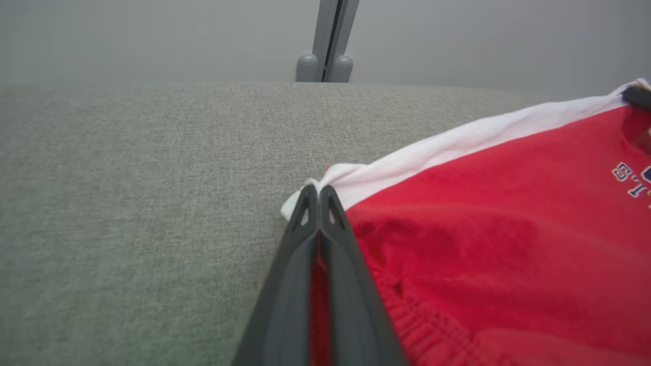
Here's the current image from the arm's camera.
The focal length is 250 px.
### Camera-to-point [113, 19] range? Reply in plain English.
13.8 inches or so.

### Looking at this photo, would you say point [269, 214] is nearer to the camera than point [325, 95]? Return a boolean.
True

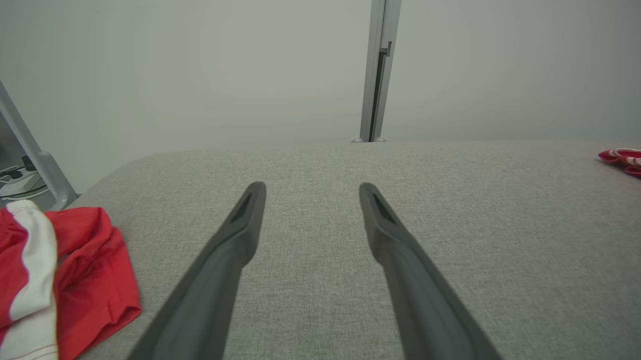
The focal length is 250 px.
### Camera-to-point [199, 283] range? Reply in plain English.
2.4 inches or so.

### Looking at this photo, would you say point [426, 26] is nearer to the camera than point [508, 319]? Return a boolean.
False

